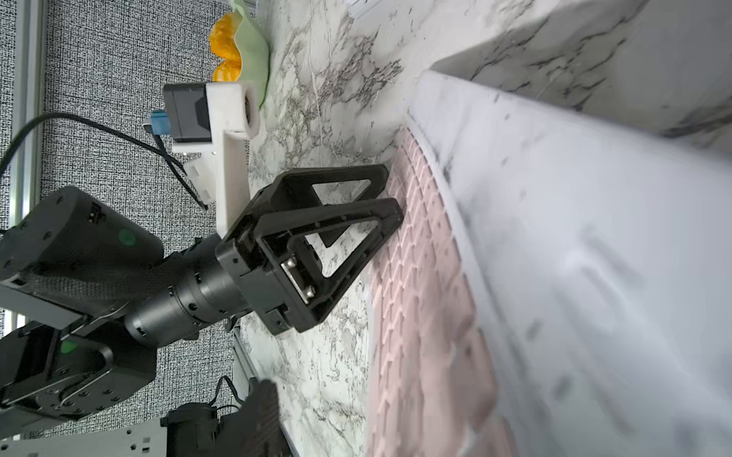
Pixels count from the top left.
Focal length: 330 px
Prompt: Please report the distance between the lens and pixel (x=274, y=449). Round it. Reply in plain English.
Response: In camera coordinates, pixel (x=274, y=449) has a depth of 9 centimetres.

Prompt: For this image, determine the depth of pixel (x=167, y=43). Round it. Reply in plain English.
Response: Seen from the camera, pixel (x=167, y=43) lies at a depth of 68 centimetres.

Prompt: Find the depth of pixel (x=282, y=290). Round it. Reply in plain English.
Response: Pixel (x=282, y=290) has a depth from the camera of 18 centimetres.

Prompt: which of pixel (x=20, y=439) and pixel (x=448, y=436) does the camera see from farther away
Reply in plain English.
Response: Comparing pixel (x=448, y=436) and pixel (x=20, y=439), the more distant object is pixel (x=20, y=439).

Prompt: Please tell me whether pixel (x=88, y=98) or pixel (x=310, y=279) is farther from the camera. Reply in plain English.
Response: From the camera's viewpoint, the farther of pixel (x=88, y=98) and pixel (x=310, y=279) is pixel (x=88, y=98).

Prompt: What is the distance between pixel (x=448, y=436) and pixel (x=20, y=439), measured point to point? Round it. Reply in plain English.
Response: Pixel (x=20, y=439) lies at a distance from pixel (x=448, y=436) of about 48 centimetres.

